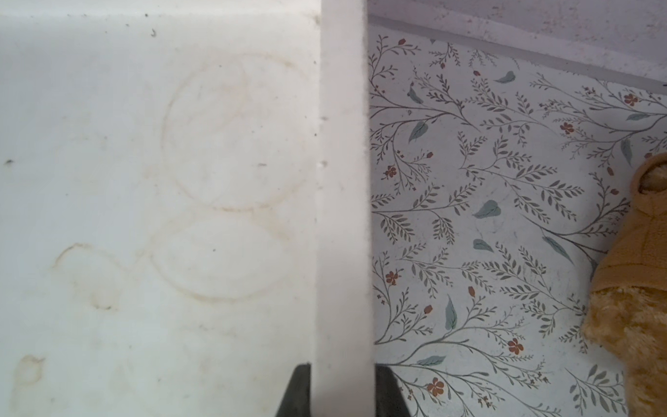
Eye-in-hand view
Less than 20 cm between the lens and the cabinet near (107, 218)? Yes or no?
Yes

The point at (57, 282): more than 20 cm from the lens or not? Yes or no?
No

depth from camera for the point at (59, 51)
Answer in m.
0.142 m

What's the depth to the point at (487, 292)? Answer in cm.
34.5 cm

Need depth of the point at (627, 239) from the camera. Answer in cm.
29.0 cm

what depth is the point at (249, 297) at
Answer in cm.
11.2 cm

